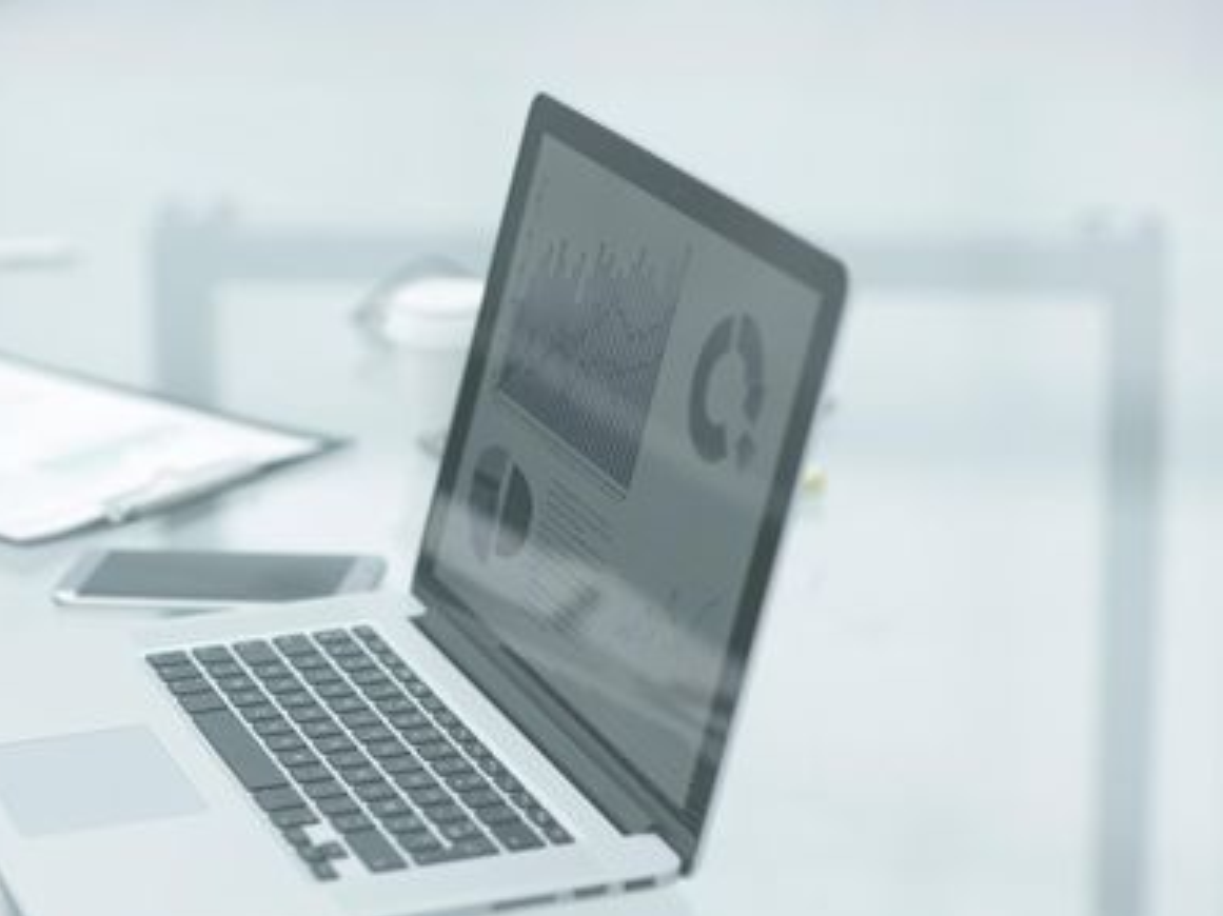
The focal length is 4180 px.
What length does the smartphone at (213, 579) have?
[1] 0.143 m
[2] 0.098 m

[1]

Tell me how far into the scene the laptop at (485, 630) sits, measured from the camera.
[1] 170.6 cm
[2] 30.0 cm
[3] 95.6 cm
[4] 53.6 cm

[1]

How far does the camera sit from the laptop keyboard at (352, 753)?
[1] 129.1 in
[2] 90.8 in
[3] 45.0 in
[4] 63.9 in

[4]

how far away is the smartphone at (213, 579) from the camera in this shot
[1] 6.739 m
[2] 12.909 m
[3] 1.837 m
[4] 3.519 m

[3]

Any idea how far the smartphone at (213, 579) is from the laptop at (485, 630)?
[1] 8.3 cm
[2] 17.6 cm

[2]

